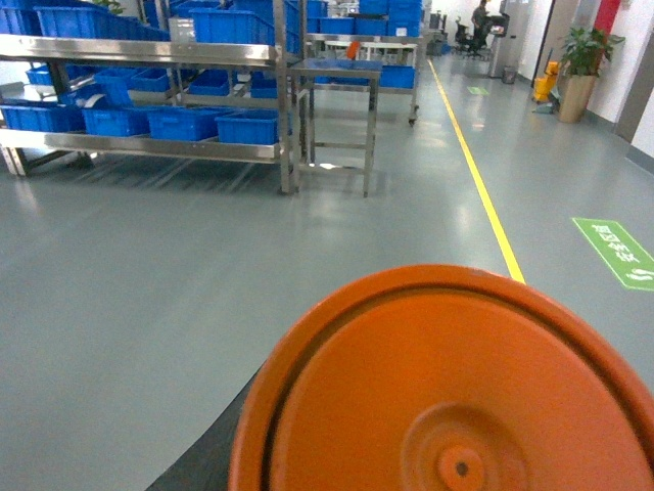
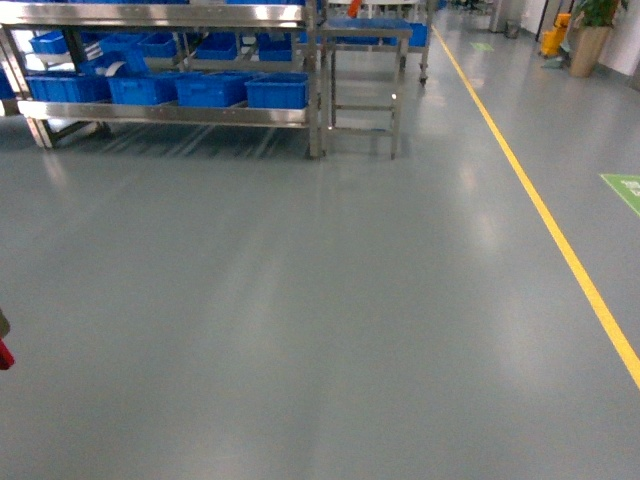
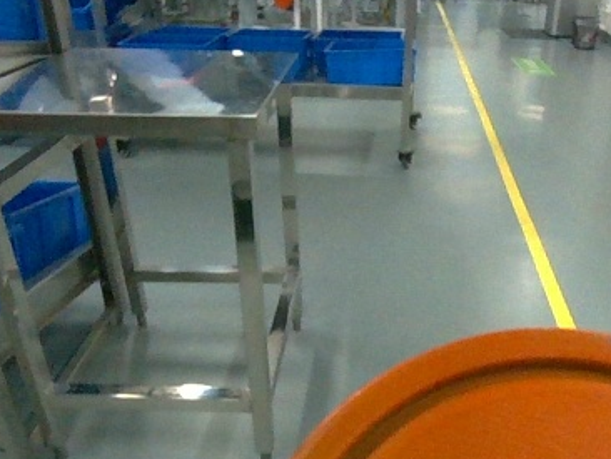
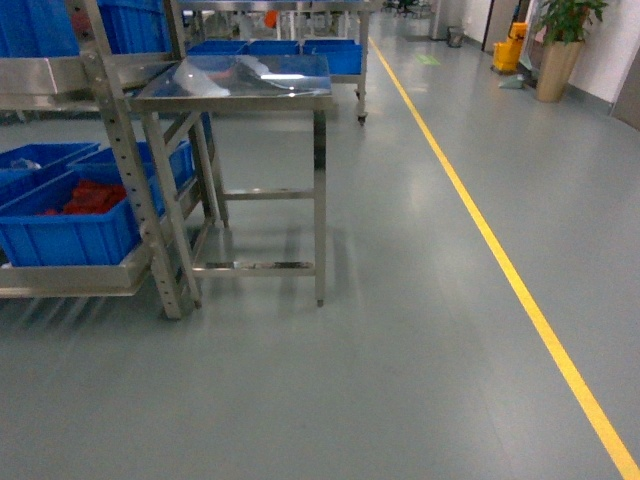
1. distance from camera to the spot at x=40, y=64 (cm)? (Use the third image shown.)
155.3 cm
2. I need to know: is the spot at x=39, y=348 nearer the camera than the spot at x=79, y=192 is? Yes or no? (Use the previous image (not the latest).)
yes
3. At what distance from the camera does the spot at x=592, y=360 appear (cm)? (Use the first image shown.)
8.7 cm
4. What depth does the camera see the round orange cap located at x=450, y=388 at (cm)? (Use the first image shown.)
9.5 cm
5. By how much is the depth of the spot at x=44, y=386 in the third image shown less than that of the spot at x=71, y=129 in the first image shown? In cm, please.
118.9 cm
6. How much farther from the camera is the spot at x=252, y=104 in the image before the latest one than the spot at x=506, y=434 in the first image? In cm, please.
113.8 cm
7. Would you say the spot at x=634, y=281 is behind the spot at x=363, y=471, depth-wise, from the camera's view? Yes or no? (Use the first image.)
yes
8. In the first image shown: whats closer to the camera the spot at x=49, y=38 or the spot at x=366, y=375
the spot at x=366, y=375
